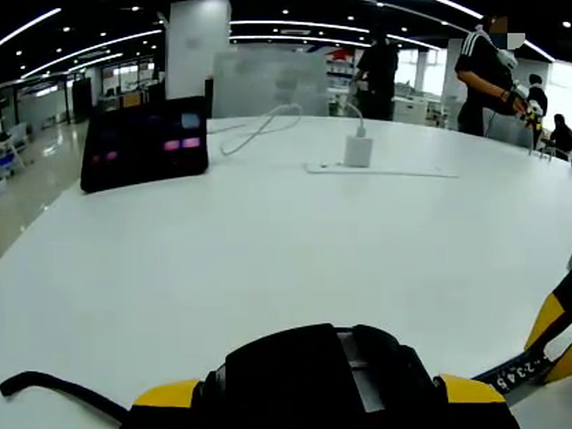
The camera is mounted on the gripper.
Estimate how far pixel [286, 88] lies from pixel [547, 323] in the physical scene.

110 cm

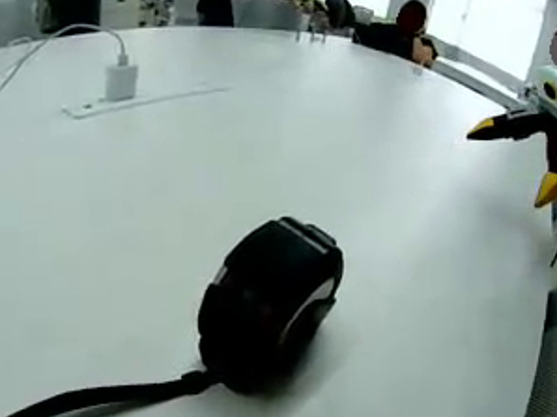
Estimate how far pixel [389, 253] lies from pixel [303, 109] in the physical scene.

38 cm

